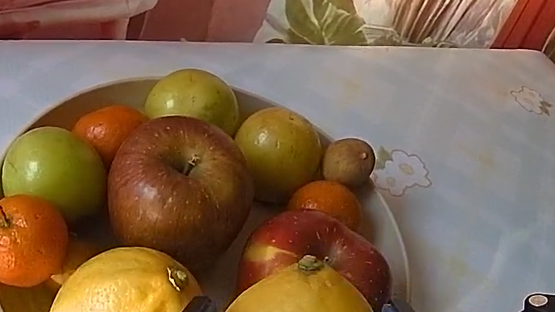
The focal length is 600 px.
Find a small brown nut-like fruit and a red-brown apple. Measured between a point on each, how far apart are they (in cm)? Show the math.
Small brown nut-like fruit: pixel (347, 160), depth ≈ 29.5 cm
Red-brown apple: pixel (289, 236), depth ≈ 22.8 cm
Offset in the image plane ≈ 4.1 cm
Depth offset = 29.5 - 22.8 = 6.7 cm
Straight-line distance = sqrt(offset in the image plane^2 + depth offset^2) = sqrt(4.1^2 + 6.7^2) = 7.9 cm
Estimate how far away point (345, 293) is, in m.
0.160
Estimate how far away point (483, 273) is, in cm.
33.5
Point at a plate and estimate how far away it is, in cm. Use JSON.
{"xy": [25, 309], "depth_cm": 20.7}
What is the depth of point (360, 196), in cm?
31.1
